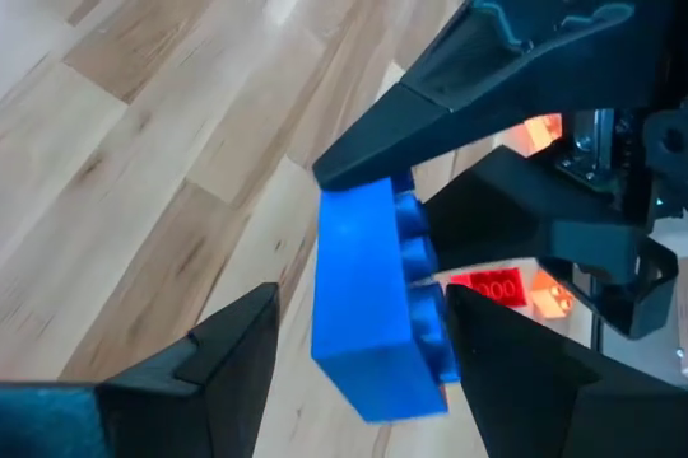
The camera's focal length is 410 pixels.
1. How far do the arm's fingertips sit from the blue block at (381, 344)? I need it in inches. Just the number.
1.2
